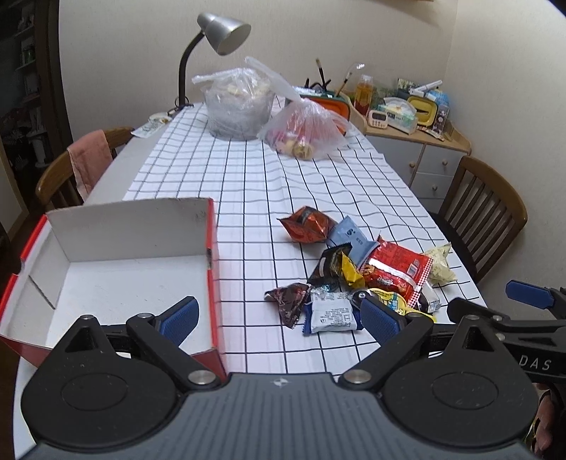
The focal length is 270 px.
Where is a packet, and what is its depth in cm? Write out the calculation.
Location: (307, 224)
Edge pixels: (291, 237), (323, 213)
Apparent size = √((323 − 291)² + (237 − 213)²) = 40 px
True size ≈ 6.4 cm
Depth = focal length × true size ÷ apparent size = 270 × 6.4 ÷ 40 = 43.2 cm
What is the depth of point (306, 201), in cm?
52.0
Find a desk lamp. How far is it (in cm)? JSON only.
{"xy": [225, 34], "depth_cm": 59.6}
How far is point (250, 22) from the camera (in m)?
0.783
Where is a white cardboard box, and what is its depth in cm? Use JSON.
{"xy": [113, 262], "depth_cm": 36.8}
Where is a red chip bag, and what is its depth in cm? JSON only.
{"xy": [393, 269], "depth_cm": 36.7}
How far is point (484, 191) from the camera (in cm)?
88.0
